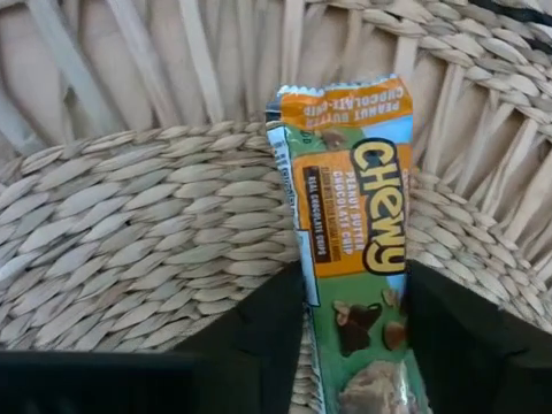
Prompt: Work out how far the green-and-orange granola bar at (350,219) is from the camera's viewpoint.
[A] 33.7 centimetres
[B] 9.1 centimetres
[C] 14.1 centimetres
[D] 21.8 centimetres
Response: [B] 9.1 centimetres

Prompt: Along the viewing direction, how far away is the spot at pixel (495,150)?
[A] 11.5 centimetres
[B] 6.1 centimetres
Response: [A] 11.5 centimetres

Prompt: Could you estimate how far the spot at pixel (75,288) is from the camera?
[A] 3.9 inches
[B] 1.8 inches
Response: [A] 3.9 inches

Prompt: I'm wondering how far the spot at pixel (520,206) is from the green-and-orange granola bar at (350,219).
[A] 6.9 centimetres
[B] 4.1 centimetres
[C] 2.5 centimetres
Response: [A] 6.9 centimetres

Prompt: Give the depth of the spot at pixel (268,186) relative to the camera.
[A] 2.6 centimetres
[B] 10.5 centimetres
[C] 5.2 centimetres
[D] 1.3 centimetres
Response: [B] 10.5 centimetres

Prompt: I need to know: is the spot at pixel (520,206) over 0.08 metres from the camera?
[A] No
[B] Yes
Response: [B] Yes

